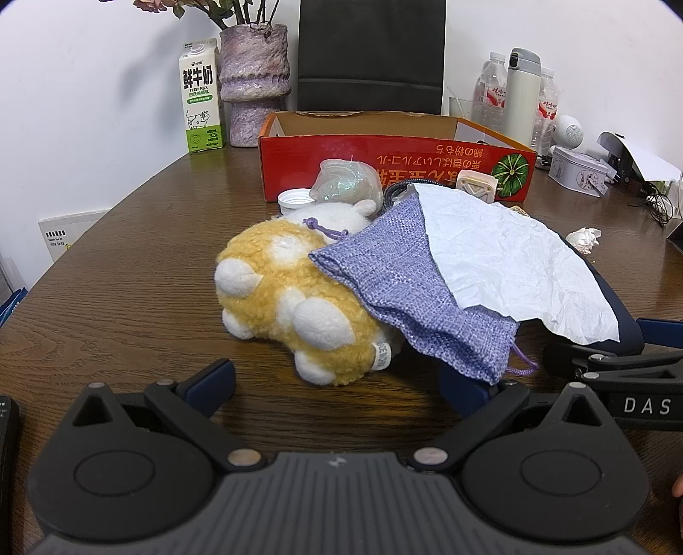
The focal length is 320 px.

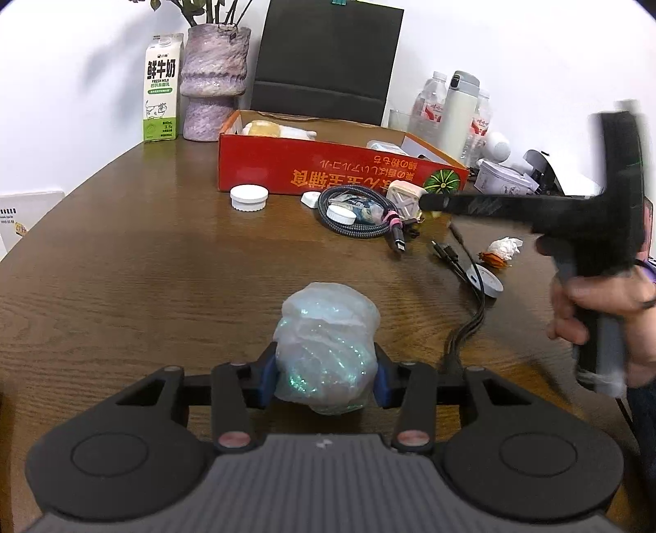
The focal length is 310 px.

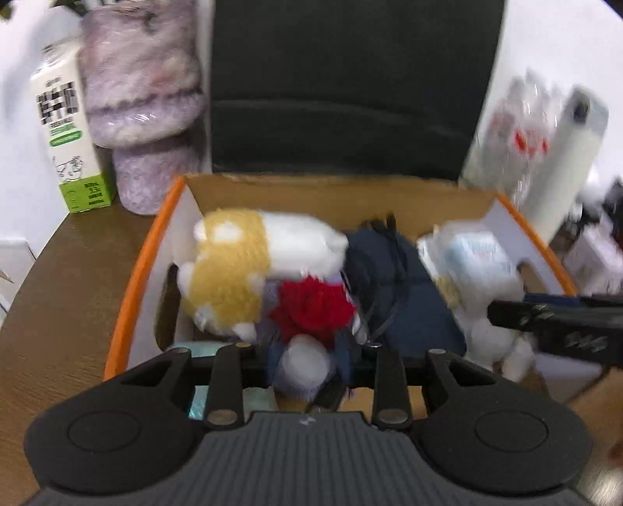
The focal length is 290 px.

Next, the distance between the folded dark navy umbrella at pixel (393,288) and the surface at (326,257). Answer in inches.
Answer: Approximately 2.1 in
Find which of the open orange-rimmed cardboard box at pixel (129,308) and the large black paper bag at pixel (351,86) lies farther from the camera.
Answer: The large black paper bag
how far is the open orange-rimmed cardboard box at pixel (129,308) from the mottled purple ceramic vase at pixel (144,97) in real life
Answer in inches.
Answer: Approximately 7.4 in
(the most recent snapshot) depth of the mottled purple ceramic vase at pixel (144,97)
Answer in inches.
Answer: Approximately 7.7 in
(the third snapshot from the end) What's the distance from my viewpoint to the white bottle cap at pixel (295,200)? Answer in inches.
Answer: Approximately 11.3 in
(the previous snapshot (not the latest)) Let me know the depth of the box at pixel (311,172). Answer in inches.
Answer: Approximately 13.3 in
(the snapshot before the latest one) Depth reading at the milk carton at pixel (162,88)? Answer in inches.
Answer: Approximately 17.6 in
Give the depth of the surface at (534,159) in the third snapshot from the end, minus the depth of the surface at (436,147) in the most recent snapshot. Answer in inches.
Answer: 2.2 in
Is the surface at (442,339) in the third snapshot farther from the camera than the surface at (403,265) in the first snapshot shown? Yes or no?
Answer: Yes
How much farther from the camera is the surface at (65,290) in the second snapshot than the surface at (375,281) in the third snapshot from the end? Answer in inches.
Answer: 1.9 in
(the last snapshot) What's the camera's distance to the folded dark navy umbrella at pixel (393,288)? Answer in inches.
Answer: Approximately 8.1 in
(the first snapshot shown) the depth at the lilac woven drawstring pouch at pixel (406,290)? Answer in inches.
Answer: Approximately 4.8 in
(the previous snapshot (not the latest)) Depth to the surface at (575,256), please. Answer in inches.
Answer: Approximately 5.7 in
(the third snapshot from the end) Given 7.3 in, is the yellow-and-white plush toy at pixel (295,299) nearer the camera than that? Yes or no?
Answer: Yes
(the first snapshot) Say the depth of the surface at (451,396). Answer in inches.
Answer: Approximately 4.6 in
